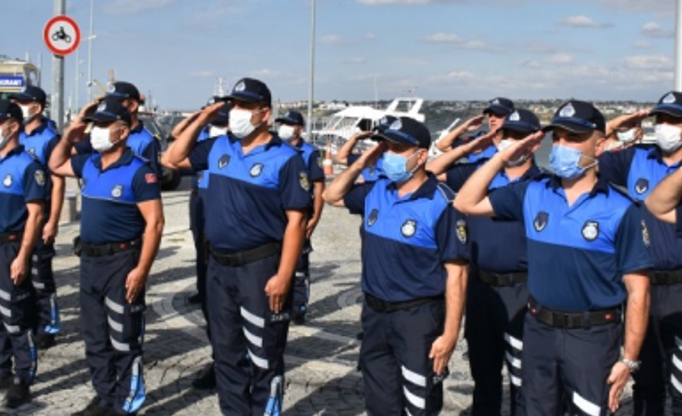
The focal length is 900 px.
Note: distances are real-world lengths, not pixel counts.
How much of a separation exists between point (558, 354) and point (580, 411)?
0.85 feet

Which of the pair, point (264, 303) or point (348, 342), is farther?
point (348, 342)

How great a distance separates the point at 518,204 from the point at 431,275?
567 mm

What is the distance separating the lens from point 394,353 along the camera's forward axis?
4788mm

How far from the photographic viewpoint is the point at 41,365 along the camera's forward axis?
7.38 meters

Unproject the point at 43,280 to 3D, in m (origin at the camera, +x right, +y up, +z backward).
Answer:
(-2.72, -0.66, -8.24)

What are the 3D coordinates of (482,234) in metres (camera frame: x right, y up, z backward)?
(0.88, -0.16, -5.72)

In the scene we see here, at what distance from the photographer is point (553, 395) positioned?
4.22 metres

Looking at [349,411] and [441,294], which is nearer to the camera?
[441,294]

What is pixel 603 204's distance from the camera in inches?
165

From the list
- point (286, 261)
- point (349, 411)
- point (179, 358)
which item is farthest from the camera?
point (179, 358)

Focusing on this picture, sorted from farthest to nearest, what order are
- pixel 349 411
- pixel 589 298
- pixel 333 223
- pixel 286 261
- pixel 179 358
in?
pixel 333 223 > pixel 179 358 > pixel 349 411 > pixel 286 261 > pixel 589 298

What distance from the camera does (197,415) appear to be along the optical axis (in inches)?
248

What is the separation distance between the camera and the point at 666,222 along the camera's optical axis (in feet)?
15.4

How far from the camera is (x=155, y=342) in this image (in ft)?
26.8

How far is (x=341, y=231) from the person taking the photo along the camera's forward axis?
1666 centimetres

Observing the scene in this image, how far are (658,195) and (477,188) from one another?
2.83 ft

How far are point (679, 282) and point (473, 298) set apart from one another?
1.27 meters

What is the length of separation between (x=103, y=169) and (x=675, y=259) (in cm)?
361

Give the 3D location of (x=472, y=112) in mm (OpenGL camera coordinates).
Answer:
(904, 663, -6255)

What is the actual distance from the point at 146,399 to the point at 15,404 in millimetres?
893

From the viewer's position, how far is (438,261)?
4.67 meters

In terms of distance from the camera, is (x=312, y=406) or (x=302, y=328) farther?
(x=302, y=328)
